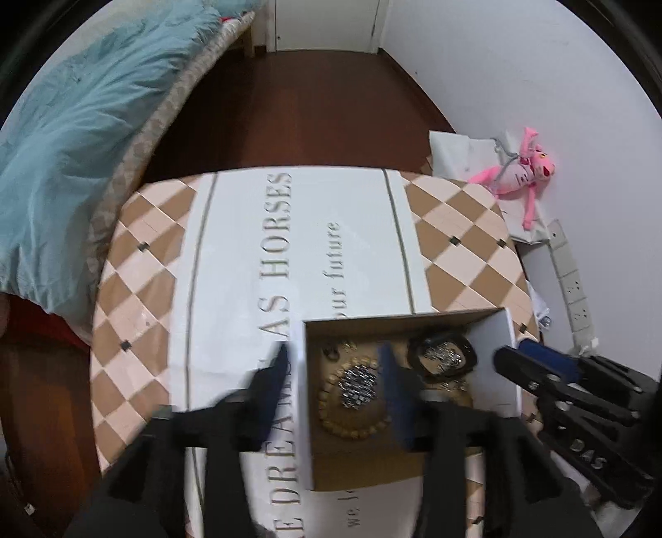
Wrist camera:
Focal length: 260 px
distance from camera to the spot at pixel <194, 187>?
0.281 metres
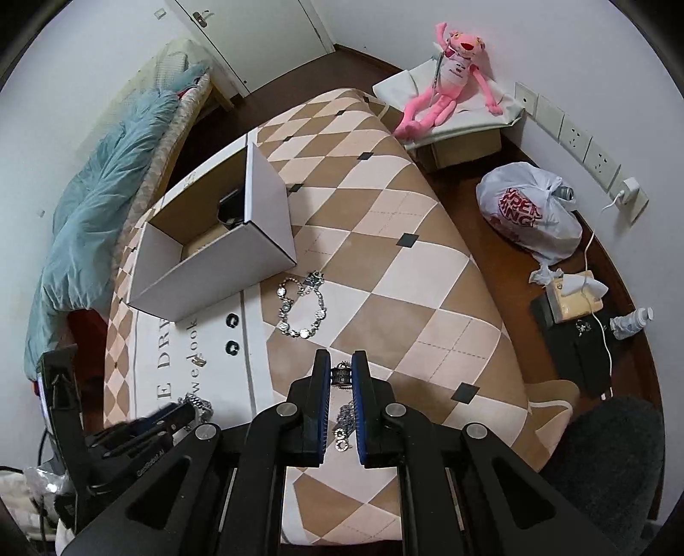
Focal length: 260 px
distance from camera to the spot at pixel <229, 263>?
0.205 metres
